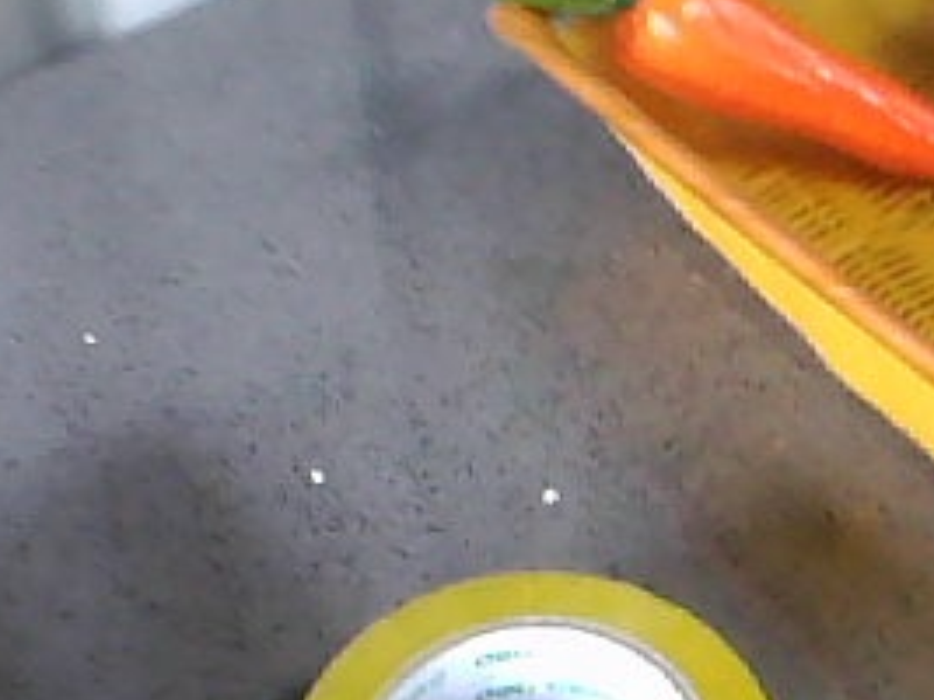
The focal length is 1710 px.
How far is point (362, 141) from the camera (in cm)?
62.2
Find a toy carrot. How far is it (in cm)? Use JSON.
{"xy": [701, 40], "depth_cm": 53.4}
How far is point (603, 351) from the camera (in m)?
0.540
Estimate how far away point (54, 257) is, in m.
0.592
